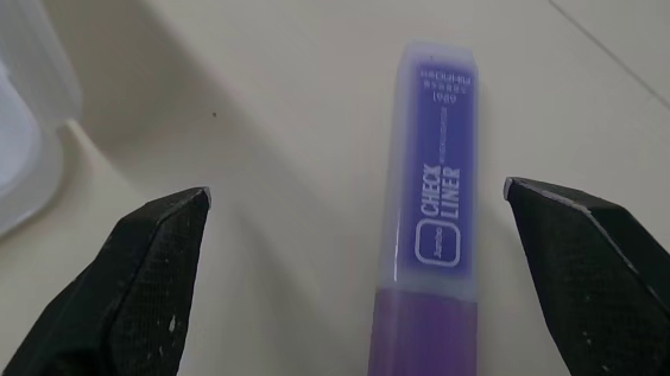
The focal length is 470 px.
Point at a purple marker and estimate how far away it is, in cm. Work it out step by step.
Pixel: (430, 280)
Edges: (382, 238), (473, 239)
Apparent size = sqrt((473 - 382)**2 + (239 - 238)**2) = 91 px
Real size ~ 2.5 cm
Depth = focal length * real size / apparent size = 470 * 2.5 / 91 = 12.9 cm
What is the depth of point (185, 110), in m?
0.150
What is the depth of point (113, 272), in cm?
6.5
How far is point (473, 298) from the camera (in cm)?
12.2
